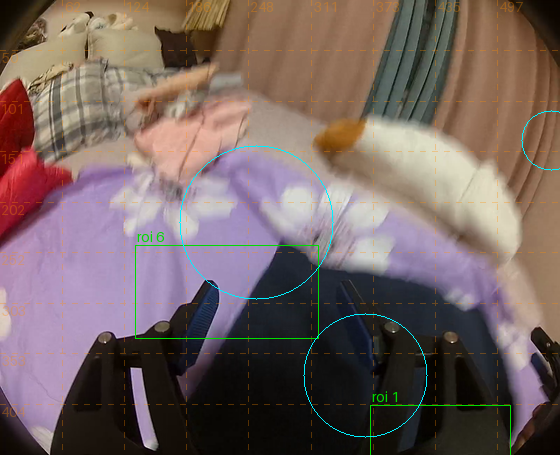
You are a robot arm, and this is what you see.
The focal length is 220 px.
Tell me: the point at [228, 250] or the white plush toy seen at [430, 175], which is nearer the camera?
the point at [228, 250]
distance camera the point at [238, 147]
about 43.6 centimetres
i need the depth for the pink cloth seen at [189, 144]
about 36.6 centimetres
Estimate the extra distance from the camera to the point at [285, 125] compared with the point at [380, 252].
about 33.8 centimetres
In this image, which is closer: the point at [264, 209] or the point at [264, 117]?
the point at [264, 209]
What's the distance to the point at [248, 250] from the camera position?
about 28.8 centimetres
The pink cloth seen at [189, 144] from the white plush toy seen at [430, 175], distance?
about 47.4 centimetres
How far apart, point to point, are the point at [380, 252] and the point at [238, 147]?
about 35.4 centimetres
